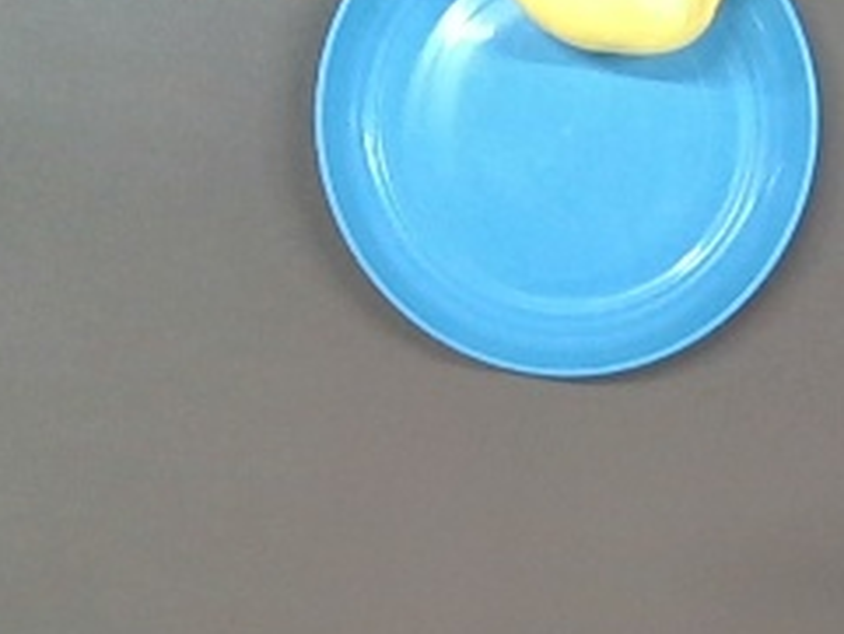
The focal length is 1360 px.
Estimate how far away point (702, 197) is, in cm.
56.0
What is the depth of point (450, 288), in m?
0.563
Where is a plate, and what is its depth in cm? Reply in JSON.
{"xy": [565, 190], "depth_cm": 56.0}
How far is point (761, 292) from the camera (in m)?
0.575
